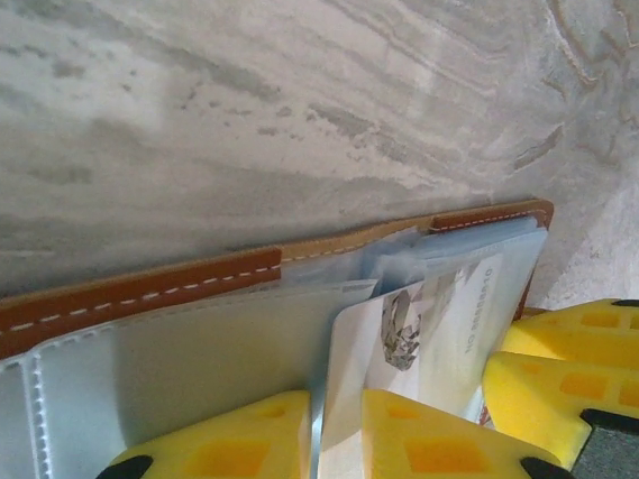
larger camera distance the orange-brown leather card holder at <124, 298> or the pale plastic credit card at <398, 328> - The pale plastic credit card.
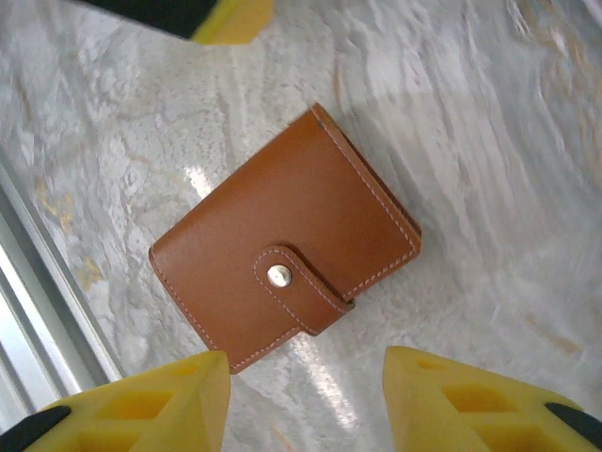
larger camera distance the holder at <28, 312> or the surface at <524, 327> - The holder at <28, 312>.
